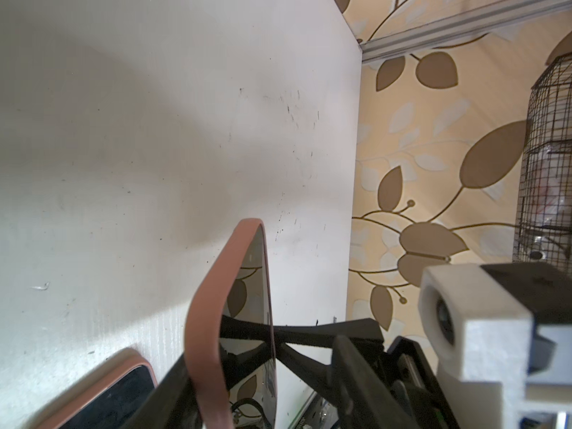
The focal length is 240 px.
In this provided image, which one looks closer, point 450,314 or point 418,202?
point 450,314

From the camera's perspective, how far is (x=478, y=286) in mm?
93

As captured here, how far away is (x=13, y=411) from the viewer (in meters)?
0.124

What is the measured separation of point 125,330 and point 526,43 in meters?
0.786

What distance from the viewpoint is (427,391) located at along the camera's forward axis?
137mm

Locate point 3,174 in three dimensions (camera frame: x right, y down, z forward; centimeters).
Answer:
(-14.7, -1.9, 11.4)

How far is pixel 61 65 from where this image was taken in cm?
13.1

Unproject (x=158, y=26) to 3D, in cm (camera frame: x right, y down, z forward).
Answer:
(-9.7, -13.3, 17.6)

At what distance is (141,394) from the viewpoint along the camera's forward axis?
17.7 cm

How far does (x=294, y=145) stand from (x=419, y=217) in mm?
412

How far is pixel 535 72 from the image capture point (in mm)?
496

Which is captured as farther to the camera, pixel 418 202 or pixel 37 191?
pixel 418 202

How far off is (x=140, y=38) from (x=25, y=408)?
231 mm

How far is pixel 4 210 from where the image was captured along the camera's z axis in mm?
116

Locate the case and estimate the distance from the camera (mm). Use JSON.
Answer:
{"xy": [205, 315], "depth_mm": 67}

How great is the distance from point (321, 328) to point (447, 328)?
8.4 cm

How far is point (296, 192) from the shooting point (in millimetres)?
372
